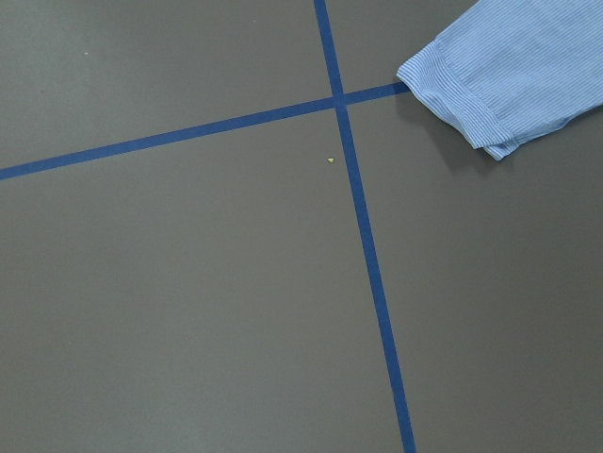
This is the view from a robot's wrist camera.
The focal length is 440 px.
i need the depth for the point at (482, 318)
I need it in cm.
37
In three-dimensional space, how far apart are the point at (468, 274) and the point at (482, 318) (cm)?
4
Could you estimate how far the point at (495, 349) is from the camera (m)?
0.37
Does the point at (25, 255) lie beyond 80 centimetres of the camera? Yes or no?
No.
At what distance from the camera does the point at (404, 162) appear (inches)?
15
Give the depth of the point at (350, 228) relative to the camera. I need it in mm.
380
